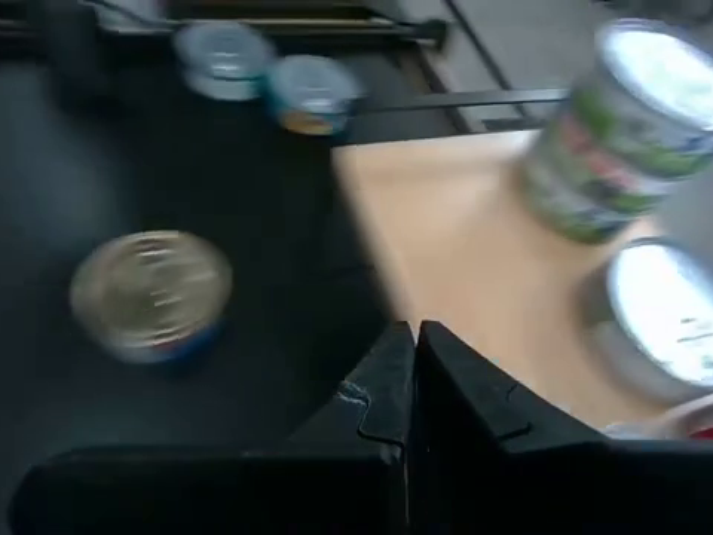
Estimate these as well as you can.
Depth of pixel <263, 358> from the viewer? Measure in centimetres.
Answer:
36.4
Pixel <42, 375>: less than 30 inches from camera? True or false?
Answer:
True
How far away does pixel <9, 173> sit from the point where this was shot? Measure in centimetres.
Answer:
39.7
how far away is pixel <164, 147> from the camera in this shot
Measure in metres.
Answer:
0.444
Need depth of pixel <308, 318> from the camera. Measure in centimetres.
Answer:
38.8
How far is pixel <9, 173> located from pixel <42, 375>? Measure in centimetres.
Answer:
17.8
